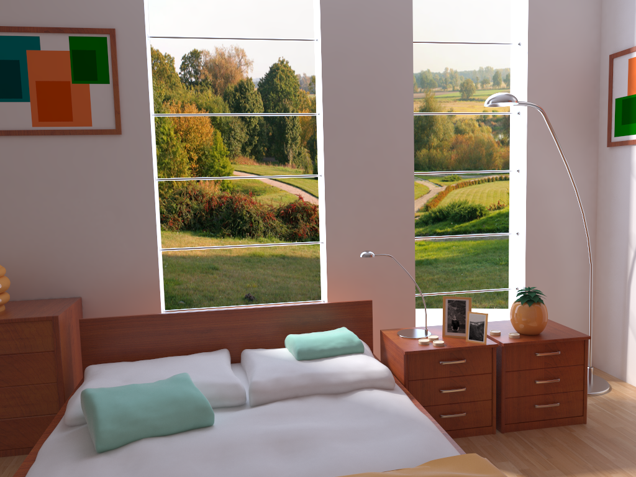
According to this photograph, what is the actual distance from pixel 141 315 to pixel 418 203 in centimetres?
311

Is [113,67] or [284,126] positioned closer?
[113,67]

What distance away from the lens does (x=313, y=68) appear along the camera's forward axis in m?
4.97

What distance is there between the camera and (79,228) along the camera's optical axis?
2.79m

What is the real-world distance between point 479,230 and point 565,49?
7.05ft

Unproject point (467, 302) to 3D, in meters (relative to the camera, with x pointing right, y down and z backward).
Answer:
(0.70, 0.30, -2.58)

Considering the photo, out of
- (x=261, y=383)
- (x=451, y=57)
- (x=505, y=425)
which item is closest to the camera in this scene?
(x=261, y=383)

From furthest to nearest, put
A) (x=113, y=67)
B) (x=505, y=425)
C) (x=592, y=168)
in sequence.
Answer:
(x=592, y=168)
(x=113, y=67)
(x=505, y=425)

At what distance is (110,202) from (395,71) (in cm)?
166

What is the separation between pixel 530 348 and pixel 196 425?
1525 mm

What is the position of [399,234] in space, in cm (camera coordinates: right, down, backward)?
(46, -2, -309)

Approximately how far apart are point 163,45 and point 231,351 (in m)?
3.09

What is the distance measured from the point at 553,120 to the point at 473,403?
5.66 ft

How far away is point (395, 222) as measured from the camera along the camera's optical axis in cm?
308

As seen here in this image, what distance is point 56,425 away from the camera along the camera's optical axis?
6.86ft

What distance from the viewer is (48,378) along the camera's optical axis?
244cm

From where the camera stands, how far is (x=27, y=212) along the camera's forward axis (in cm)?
274

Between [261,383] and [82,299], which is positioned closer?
[261,383]

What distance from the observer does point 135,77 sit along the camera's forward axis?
277 cm

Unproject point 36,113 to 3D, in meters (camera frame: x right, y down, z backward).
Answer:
(-1.38, -0.61, -2.70)

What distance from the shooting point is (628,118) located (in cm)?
300

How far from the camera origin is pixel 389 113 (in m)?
3.02

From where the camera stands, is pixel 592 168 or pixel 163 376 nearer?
pixel 163 376
